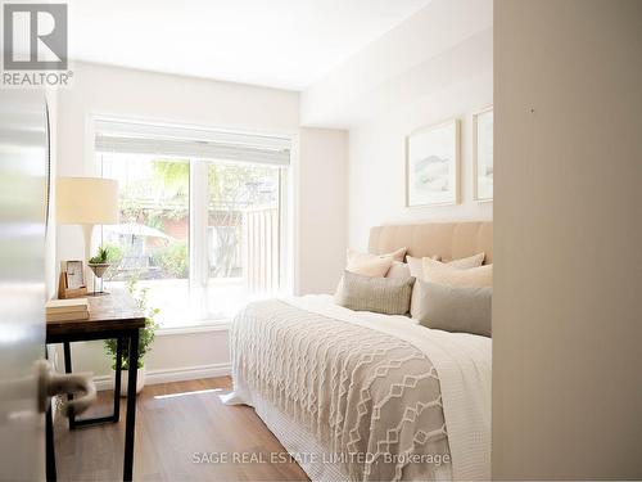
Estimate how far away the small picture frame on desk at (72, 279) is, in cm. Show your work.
Edges: (72, 260), (72, 298)
True size ~ 23.3 cm
Size in the image = 298 - 260 = 38 px
Focal length ~ 460 px
Depth = focal length * true size / size in the image = 460 * 23.3 / 38 = 282.1 cm
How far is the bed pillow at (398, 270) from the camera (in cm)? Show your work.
Edges: (385, 275), (411, 275)
True size ~ 18.7 cm
Size in the image = 411 - 385 = 26 px
Depth = focal length * true size / size in the image = 460 * 18.7 / 26 = 330.8 cm
